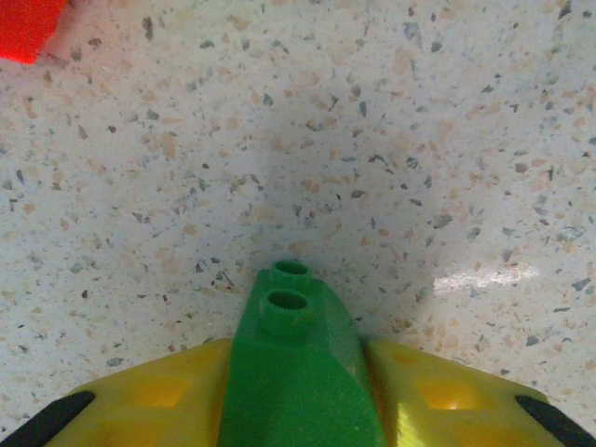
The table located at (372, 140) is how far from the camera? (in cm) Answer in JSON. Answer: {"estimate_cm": 8.0}
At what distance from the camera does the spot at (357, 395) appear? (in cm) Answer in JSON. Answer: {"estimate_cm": 6.6}
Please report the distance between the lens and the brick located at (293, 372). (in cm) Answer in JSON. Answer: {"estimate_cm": 6.6}
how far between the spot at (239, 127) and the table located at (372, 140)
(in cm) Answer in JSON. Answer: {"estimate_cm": 3.0}
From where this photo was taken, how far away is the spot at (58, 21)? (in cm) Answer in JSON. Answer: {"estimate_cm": 7.6}
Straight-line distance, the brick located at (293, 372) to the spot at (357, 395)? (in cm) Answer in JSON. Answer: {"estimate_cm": 1.2}
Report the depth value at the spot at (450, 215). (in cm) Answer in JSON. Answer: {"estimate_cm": 8.3}
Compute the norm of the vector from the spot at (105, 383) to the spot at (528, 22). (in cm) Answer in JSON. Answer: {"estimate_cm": 10.9}
